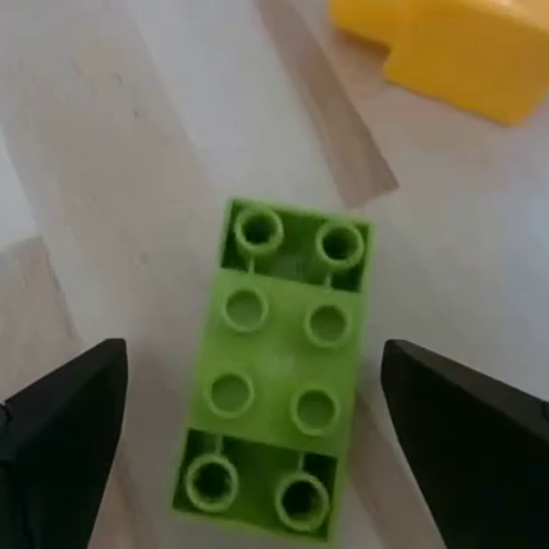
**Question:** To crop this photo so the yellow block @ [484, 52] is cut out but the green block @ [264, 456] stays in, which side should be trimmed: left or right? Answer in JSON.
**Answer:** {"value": "right"}

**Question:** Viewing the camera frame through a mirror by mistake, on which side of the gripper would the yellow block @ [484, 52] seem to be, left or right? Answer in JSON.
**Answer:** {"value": "left"}

